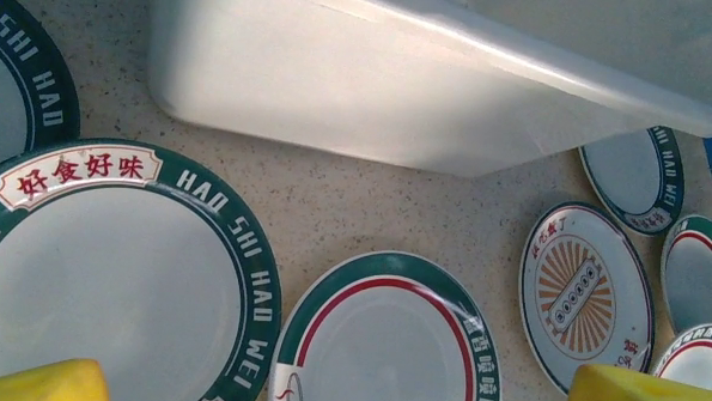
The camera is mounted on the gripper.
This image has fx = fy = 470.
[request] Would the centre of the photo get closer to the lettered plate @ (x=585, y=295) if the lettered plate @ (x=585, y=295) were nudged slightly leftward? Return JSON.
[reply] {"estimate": "yes"}
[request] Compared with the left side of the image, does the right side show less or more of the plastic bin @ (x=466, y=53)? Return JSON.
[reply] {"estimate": "more"}
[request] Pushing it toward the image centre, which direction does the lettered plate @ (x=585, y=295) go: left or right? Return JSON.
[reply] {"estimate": "left"}
